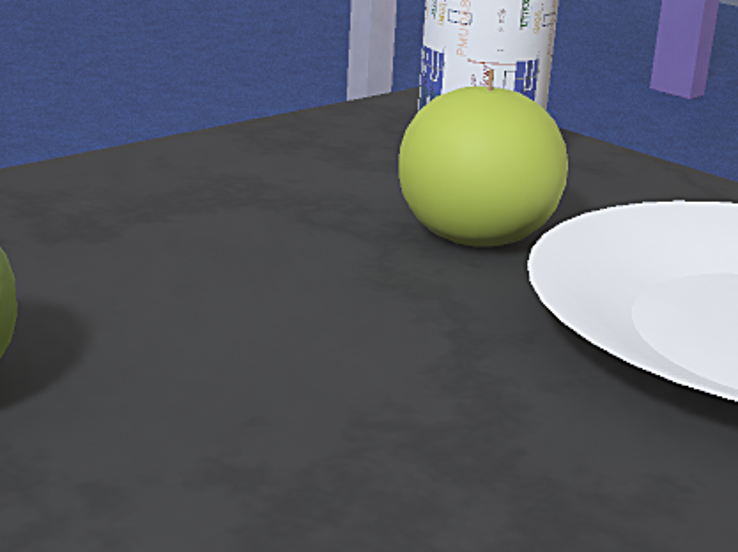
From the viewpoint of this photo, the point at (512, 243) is 586 mm away.
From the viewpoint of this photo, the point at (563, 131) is 770 mm away.
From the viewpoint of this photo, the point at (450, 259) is 563 mm away.
